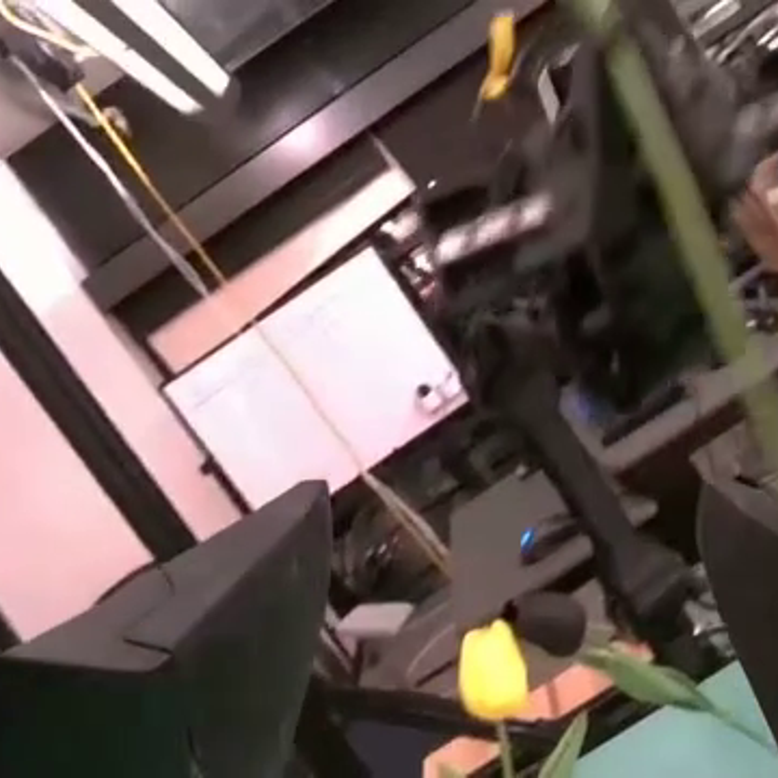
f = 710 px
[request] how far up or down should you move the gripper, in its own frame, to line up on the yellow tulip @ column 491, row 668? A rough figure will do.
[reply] 8in down
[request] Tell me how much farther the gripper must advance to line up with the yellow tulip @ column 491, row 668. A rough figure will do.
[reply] 8in
